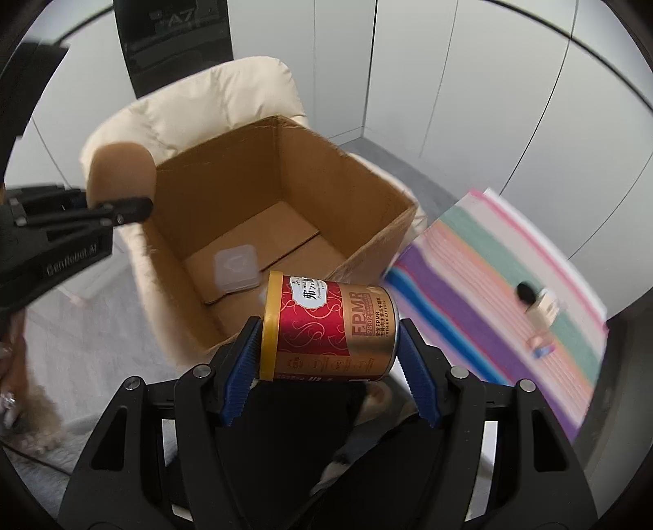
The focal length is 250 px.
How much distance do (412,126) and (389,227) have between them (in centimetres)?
116.8

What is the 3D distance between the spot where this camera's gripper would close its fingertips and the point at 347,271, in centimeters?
11.6

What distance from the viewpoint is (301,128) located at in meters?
0.360

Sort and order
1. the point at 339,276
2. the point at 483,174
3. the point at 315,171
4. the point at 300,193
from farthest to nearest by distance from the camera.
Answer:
the point at 483,174, the point at 300,193, the point at 315,171, the point at 339,276

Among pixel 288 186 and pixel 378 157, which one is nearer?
pixel 288 186

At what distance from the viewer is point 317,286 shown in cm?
11.6

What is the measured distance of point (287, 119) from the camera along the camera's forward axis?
1.225 ft

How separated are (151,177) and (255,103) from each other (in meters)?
0.421

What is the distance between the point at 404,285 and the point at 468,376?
0.350 meters

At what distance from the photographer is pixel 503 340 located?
1.160ft

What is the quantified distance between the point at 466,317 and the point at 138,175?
0.479 m

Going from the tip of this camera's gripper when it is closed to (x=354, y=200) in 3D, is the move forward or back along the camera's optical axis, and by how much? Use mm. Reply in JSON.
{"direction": "forward", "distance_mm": 236}

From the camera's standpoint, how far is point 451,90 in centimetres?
83.4

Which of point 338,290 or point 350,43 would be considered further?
point 350,43

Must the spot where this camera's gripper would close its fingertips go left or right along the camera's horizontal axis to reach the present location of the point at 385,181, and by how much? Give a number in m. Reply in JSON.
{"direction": "right", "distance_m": 0.071}

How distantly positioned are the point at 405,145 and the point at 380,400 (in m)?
1.243

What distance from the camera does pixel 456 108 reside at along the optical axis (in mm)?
880

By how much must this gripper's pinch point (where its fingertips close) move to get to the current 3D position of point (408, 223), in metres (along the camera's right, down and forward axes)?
(0.095, -0.077, 0.158)

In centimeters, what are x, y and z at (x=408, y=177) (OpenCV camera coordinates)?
(43.5, -43.2, 126.2)

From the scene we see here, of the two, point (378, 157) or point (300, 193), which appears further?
point (378, 157)

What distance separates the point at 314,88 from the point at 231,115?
0.725 meters

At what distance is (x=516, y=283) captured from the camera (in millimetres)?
415

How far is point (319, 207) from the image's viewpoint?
17.85 inches

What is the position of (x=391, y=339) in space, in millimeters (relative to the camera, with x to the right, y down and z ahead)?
(28, 36, 105)

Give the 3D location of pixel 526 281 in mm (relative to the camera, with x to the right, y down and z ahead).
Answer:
(429, 50, 418)

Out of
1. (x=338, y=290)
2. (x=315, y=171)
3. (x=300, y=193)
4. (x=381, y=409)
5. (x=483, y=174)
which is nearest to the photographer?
(x=338, y=290)

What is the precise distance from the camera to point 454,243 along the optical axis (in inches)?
18.24
